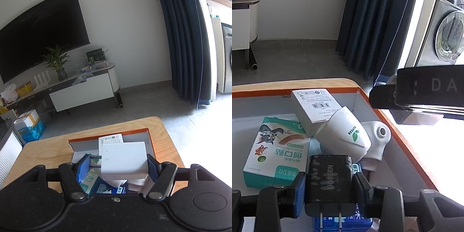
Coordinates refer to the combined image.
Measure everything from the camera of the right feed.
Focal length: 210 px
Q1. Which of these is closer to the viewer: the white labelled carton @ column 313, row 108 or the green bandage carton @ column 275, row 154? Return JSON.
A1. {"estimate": "green bandage carton"}

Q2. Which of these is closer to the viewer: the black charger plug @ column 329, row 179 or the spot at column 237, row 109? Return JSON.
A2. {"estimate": "black charger plug @ column 329, row 179"}

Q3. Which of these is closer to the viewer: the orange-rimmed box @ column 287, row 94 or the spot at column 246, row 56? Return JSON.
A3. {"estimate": "orange-rimmed box @ column 287, row 94"}

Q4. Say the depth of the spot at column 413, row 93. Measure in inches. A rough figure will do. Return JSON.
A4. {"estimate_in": 3}

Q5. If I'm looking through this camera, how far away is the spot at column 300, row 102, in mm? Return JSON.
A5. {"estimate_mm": 265}

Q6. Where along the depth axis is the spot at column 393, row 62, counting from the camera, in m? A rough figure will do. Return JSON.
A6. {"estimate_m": 1.22}

